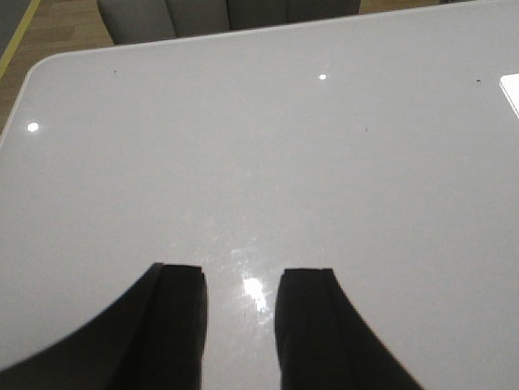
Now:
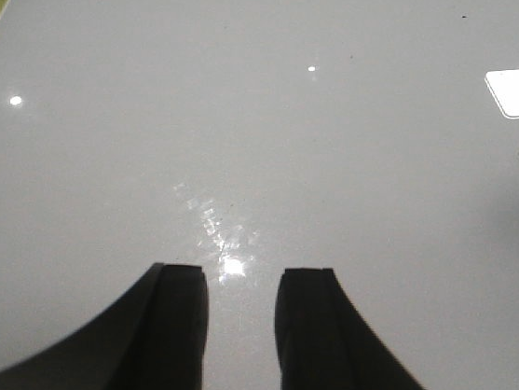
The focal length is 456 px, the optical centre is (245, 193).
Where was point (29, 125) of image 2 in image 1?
[53, 215]
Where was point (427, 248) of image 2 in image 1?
[454, 348]
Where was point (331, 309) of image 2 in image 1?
on the gripper
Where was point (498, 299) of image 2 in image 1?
out of view
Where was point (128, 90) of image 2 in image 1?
[147, 173]
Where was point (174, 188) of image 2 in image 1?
hidden
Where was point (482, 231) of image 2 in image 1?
[508, 328]
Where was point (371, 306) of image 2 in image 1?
out of view
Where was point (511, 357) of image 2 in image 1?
out of view
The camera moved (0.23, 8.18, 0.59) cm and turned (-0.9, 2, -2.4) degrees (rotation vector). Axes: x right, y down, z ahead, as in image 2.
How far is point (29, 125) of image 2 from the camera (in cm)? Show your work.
Match in image 1: (53, 215)
Lens distortion: small
Corrected for the turn = (53, 215) rotated by (0.9, -2, 2.4) degrees = (33, 200)
Disparity in y = 200 - 125 = 75 px
Pixels from centre = 200 - 193 = 7 px
Depth = (focal length * move down - pixels from centre * move ahead) / disparity = (456 * 8.18 - 7 * 0.59) / 75 = (3730.08 - 4.13) / 75 = 3725.95 / 75 = 49.7 cm
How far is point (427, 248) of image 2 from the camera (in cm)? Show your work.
Match in image 1: (454, 348)
Lens distortion: small
Corrected for the turn = (454, 348) rotated by (0.9, -2, 2.4) degrees = (428, 346)
Disparity in y = 346 - 248 = 98 px
Pixels from centre = 346 - 193 = 153 px
Depth = (focal length * move down - pixels from centre * move ahead) / disparity = (456 * 8.18 - 153 * 0.59) / 98 = (3730.08 - 90.27) / 98 = 3639.81 / 98 = 37.1 cm
